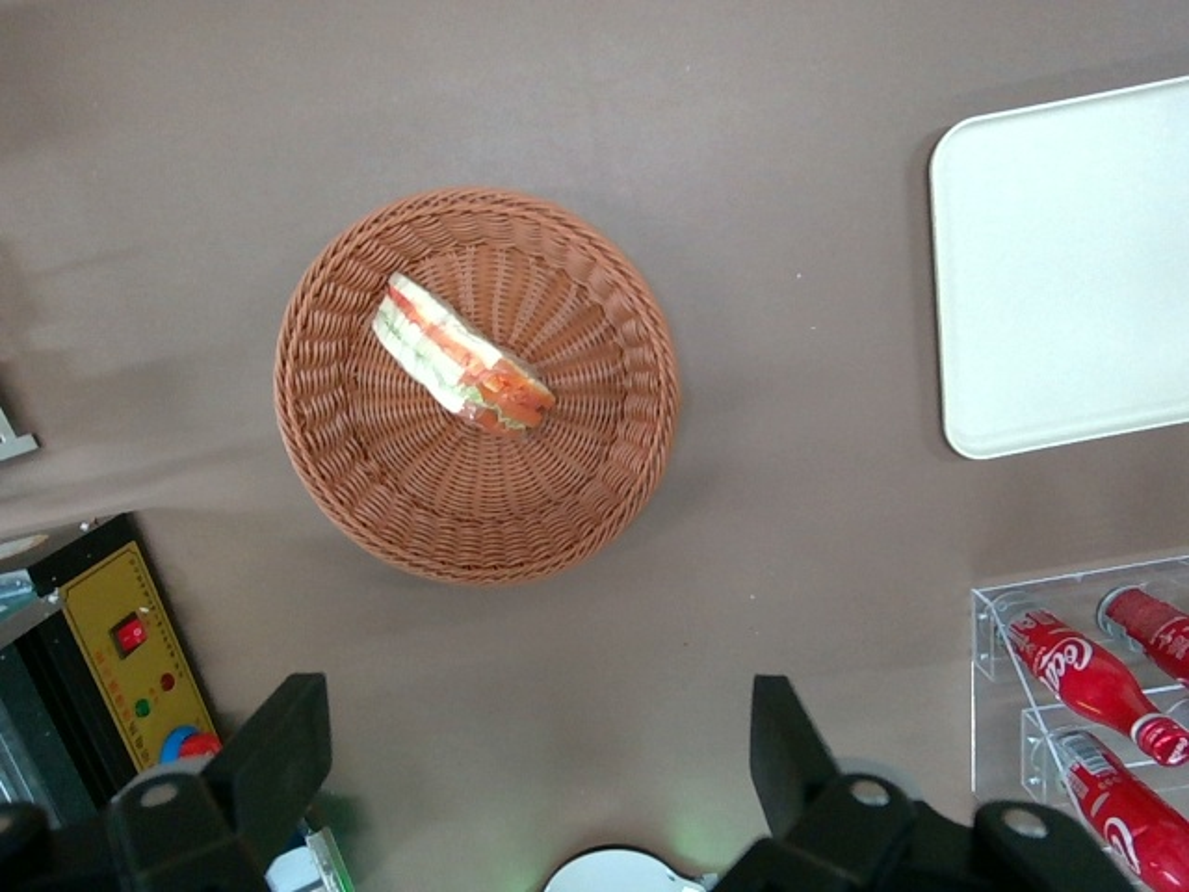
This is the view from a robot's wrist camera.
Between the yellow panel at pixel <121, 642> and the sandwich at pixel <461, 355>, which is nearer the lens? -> When the sandwich at pixel <461, 355> and the yellow panel at pixel <121, 642> are compared by distance to the camera, the closer is the sandwich.
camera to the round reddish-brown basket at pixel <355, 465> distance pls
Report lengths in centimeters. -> Looking through the camera, the round reddish-brown basket at pixel <355, 465> is about 56.9 cm away.
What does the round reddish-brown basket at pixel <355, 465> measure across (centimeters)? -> The real-world width of the round reddish-brown basket at pixel <355, 465> is close to 29.2 cm.
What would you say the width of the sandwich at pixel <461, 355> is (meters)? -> From the image, the width of the sandwich at pixel <461, 355> is estimated at 0.050 m.
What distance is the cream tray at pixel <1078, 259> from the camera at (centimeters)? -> From the lens, the cream tray at pixel <1078, 259> is about 56.1 cm away.
